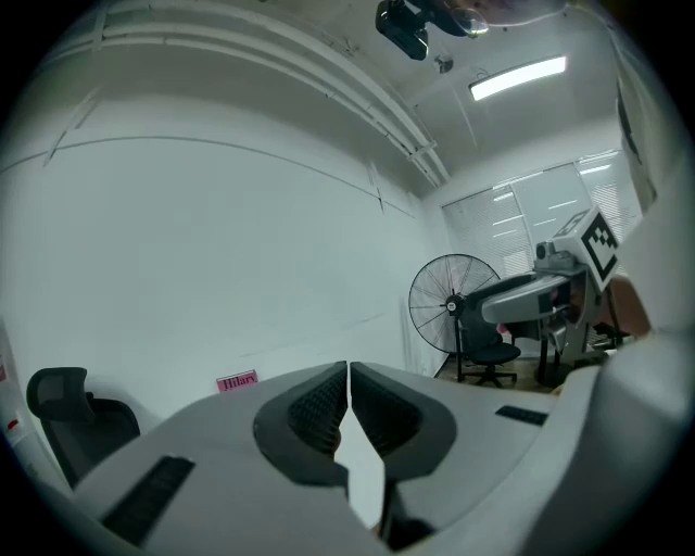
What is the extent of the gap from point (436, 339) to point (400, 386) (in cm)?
146.2

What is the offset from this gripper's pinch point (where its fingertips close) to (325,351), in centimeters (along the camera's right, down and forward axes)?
(-12.5, 33.2, 71.7)

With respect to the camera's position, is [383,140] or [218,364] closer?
[218,364]

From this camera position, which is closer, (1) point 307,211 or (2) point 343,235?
(1) point 307,211

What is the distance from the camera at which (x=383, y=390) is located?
0.226 feet

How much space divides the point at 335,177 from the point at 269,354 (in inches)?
49.10

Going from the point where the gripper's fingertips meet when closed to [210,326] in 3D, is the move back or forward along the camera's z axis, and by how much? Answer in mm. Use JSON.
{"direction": "forward", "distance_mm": 399}

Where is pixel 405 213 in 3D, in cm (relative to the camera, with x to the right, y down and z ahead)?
(71.8, -81.0, 187.7)

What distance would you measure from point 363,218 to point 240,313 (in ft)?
3.537

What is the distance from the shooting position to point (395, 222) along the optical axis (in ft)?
5.408

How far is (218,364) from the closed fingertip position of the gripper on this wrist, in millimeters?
694

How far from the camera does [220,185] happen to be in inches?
23.69

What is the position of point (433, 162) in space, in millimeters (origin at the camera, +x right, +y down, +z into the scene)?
(1115, -1507, 1707)

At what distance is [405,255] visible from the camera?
1636mm

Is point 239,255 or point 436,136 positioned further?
point 436,136

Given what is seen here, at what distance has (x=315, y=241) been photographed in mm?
922

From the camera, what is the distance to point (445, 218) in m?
2.219

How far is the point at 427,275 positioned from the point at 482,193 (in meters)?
1.838

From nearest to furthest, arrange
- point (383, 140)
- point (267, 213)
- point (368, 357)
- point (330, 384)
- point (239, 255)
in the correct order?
1. point (330, 384)
2. point (239, 255)
3. point (267, 213)
4. point (368, 357)
5. point (383, 140)

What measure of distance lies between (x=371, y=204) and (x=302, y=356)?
1325 millimetres

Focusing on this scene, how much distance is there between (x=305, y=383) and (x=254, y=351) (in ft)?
2.264

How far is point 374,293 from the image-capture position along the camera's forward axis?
1179 millimetres

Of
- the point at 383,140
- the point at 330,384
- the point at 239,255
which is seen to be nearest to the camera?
the point at 330,384

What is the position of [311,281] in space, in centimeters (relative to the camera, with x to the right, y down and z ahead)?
(-19.1, 1.5, 85.5)

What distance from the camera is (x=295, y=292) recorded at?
30.93 inches

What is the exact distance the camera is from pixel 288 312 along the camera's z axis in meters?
0.740

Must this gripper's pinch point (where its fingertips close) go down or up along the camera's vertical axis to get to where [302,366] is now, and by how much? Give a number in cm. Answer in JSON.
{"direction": "down", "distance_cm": 37.2}
